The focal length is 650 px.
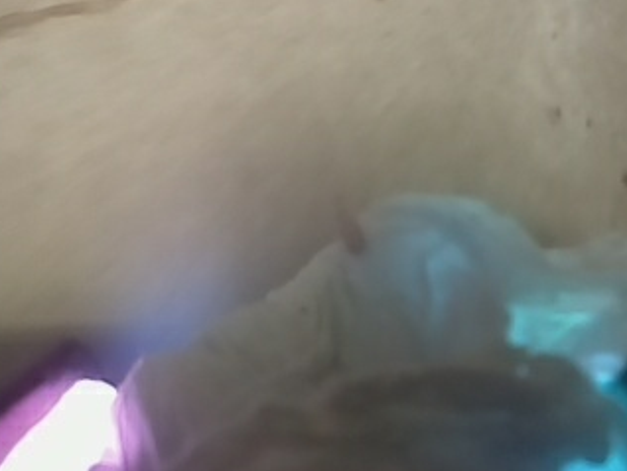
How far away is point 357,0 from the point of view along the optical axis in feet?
0.285

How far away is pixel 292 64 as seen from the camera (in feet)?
0.286

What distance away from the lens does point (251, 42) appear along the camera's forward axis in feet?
0.284

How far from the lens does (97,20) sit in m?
0.086
